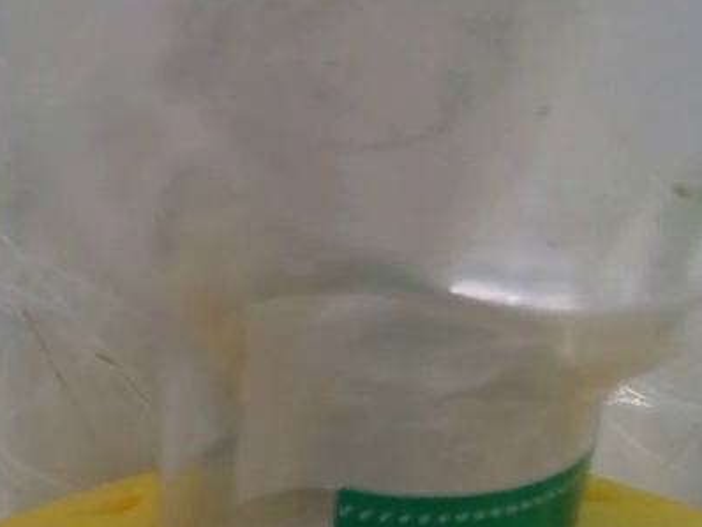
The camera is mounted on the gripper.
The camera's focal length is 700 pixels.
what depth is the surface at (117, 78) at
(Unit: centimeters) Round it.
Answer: 8 cm.
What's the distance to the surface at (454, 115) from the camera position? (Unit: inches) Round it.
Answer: 4 in.
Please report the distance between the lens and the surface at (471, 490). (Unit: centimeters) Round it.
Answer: 6 cm.
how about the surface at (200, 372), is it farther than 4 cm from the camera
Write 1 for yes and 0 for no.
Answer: 1
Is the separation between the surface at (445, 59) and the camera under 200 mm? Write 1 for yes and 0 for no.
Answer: 1
